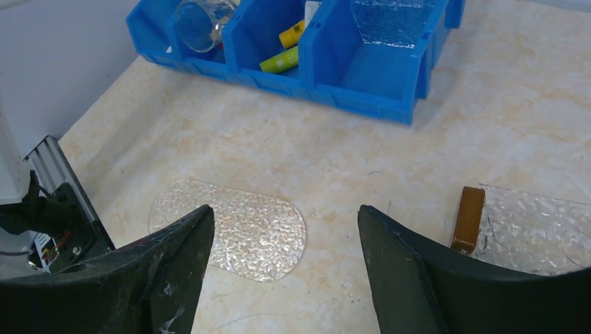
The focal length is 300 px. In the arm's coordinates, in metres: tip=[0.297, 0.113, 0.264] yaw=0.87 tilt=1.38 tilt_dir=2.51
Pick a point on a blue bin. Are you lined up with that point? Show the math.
Blue bin: pixel (366, 78)
Where the gripper would land if lowered vertically: (361, 280)
Error right in the picture ≈ 0.040 m
Error up in the picture ≈ 0.298 m
Picture right, in the arm's axes = (cos(yaw), sin(yaw)) = (cos(0.87), sin(0.87)) = (0.645, 0.764)
Picture up, in the arm's axes = (-sin(yaw), cos(yaw)) = (-0.764, 0.645)
Move = error right × picture right + error up × picture up = 0.040 × (0.645, 0.764) + 0.298 × (-0.764, 0.645) = (-0.202, 0.223) m
New position = tip + move = (0.297, 0.113) + (-0.202, 0.223) = (0.095, 0.336) m
Length of the move = √((-0.202)² + 0.223²) = 0.301 m
Lined up (within 0.02 m)? 0.301 ≥ 0.02, so no
